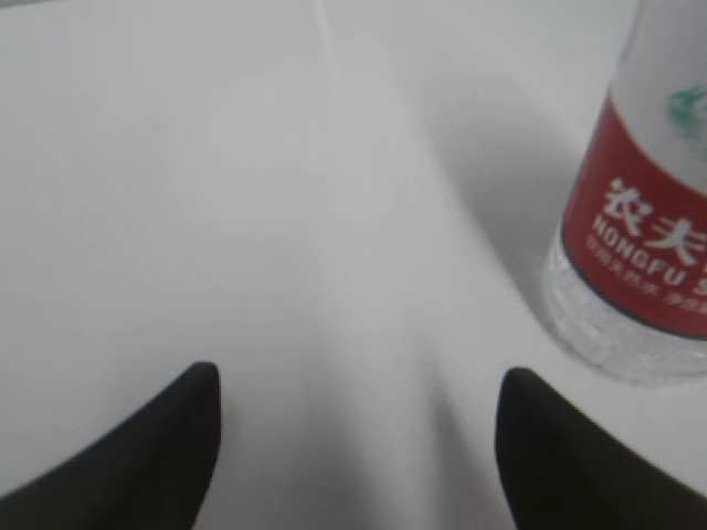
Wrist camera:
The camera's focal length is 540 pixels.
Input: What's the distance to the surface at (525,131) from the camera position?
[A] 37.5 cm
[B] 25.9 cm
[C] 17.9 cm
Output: B
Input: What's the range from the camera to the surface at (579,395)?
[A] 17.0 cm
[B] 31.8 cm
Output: A
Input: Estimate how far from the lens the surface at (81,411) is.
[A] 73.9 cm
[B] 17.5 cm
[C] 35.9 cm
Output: B
